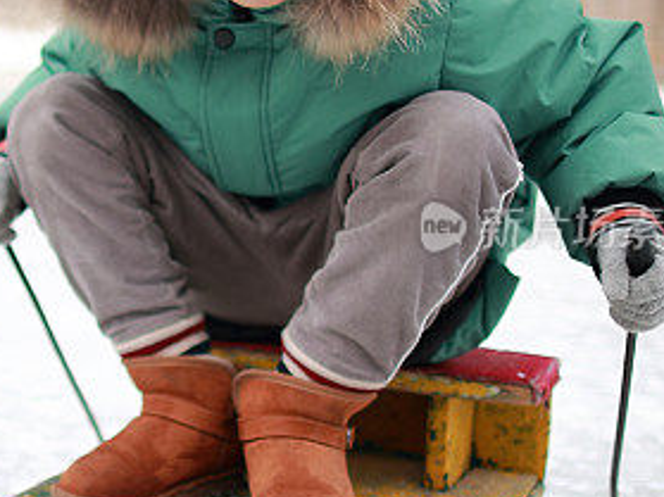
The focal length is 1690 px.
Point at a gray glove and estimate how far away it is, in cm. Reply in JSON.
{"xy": [648, 284], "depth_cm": 138.7}
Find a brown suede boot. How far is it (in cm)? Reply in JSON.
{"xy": [298, 469], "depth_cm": 136.6}
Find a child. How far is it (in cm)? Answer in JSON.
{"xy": [289, 96], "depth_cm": 153.5}
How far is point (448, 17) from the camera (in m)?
1.509
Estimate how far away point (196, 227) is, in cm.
164.6
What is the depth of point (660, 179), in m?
1.436
